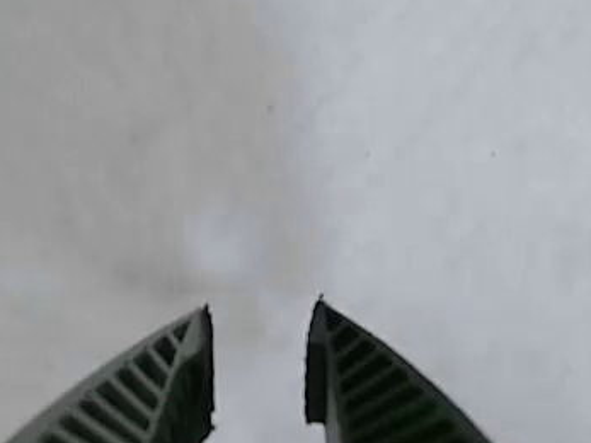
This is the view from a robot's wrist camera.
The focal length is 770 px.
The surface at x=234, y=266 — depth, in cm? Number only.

14.1

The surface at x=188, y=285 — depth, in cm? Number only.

14.1

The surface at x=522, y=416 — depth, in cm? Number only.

15.8

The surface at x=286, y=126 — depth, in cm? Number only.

13.9

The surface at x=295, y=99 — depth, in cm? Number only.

13.9

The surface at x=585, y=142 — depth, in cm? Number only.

14.8

